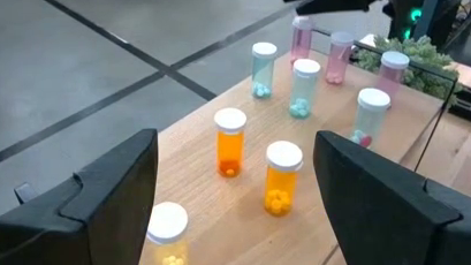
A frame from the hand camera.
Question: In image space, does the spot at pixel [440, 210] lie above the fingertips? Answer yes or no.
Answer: No.

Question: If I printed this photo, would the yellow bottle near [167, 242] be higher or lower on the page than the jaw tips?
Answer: The yellow bottle near [167, 242] is lower in the photo.

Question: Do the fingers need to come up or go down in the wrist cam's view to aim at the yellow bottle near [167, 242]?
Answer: Down in the wrist-cam view.

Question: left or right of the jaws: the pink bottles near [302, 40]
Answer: Right, judging by the image.

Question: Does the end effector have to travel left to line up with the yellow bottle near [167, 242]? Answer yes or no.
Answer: Yes

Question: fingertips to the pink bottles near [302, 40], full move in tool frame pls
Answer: Shift 10.6 cm right, 5.6 cm down and 37.0 cm forward.

